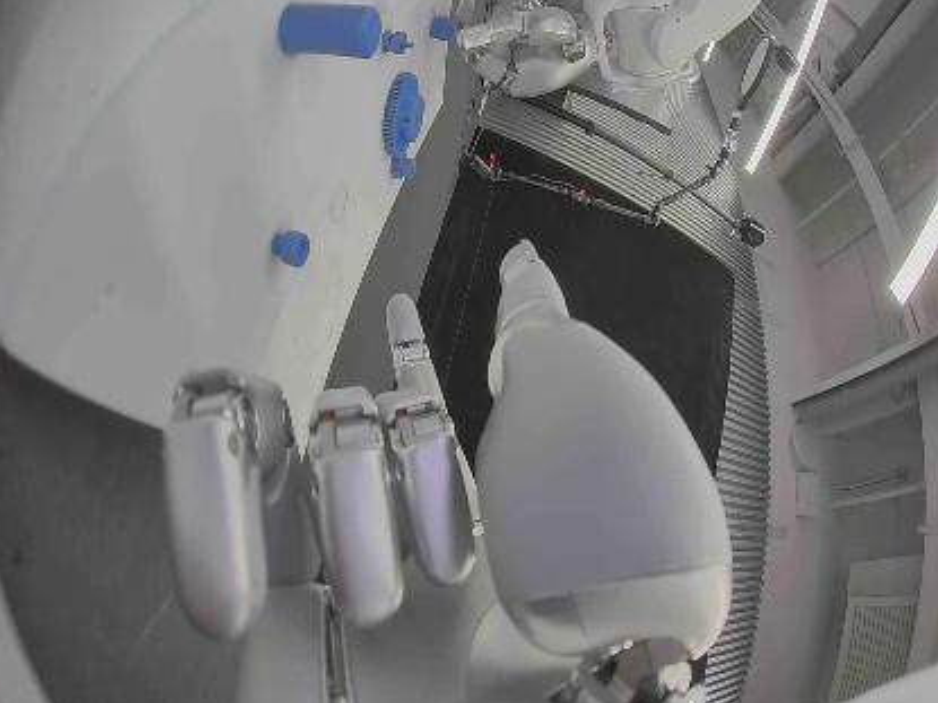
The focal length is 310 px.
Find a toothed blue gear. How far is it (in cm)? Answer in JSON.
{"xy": [403, 118], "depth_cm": 22.1}
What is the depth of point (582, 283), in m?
1.045
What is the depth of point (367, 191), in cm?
22.6
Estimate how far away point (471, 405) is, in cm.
91.2
